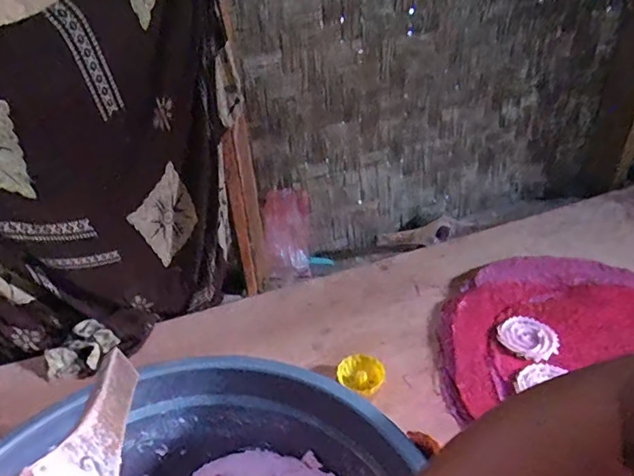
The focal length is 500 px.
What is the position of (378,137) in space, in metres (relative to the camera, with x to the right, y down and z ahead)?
(0.120, -0.198, 0.969)

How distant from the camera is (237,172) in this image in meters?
0.798

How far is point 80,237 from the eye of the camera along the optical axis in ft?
2.304

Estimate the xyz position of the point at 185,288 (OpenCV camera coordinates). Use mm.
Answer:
(-210, 81, 790)

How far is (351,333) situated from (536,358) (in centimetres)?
26.0

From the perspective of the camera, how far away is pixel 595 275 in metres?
0.788

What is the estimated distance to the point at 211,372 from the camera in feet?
1.591

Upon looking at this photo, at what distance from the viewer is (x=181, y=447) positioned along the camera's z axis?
52.3cm

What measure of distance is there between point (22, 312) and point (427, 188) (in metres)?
0.787

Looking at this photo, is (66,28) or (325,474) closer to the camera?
(325,474)

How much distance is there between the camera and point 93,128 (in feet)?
2.118

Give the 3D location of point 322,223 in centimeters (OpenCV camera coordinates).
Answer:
(1.0, -3.0, 101.8)

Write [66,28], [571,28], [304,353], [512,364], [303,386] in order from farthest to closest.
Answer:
1. [571,28]
2. [304,353]
3. [512,364]
4. [66,28]
5. [303,386]

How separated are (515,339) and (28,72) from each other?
28.07 inches

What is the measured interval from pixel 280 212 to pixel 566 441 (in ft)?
2.282

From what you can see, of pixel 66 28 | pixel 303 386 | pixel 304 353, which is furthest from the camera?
pixel 304 353

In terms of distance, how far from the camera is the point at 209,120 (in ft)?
2.248

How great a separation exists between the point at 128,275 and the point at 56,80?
296mm

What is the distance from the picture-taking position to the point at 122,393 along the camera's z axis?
13.48 inches

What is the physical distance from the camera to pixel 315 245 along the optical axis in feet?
3.343

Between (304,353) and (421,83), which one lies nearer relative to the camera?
(304,353)

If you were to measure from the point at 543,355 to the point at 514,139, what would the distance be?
552 mm

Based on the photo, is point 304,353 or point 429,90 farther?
point 429,90
